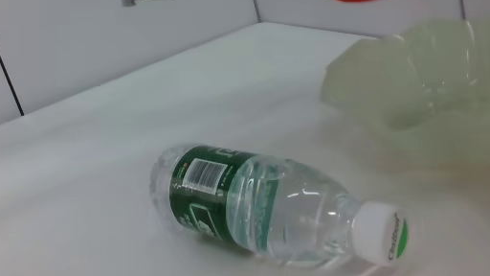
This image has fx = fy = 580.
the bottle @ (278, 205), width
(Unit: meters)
0.061 m
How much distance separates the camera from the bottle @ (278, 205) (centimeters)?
34.3 cm
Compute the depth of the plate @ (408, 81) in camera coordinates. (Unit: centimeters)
51.4 cm
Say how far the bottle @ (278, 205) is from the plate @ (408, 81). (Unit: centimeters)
23.0 cm
